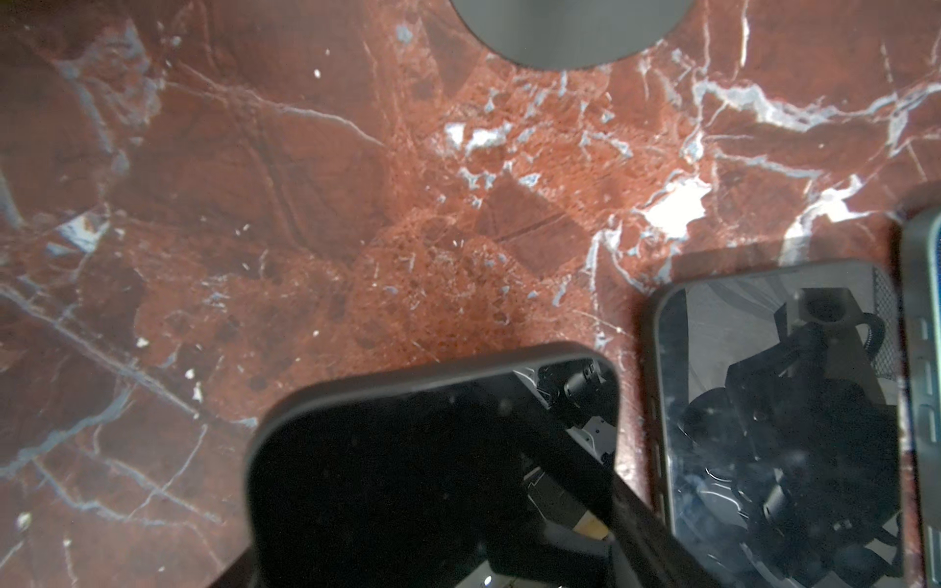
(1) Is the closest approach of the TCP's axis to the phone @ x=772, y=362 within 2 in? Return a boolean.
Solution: false
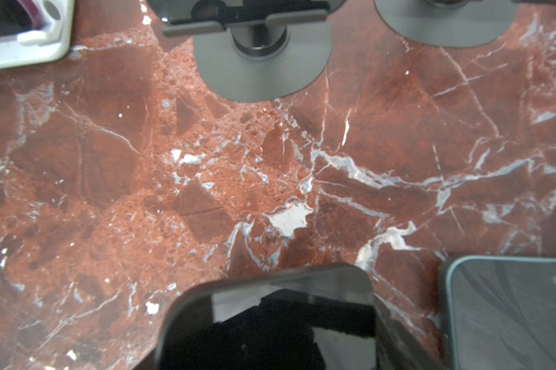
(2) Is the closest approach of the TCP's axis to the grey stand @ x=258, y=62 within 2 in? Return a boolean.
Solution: false
